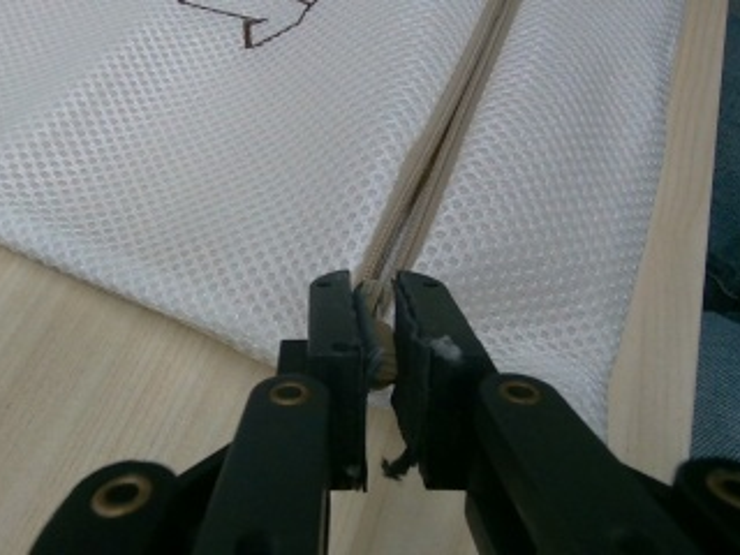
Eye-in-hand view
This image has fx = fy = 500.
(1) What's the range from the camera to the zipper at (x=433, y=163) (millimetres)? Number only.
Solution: 171
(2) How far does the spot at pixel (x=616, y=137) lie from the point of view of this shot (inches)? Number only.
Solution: 7.4
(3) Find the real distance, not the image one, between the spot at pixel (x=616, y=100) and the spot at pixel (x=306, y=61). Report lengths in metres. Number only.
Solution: 0.120
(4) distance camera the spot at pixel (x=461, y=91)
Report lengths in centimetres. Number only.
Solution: 18.5
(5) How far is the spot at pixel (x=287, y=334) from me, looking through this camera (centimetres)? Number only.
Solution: 14.1
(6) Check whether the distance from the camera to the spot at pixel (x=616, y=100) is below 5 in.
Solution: No.
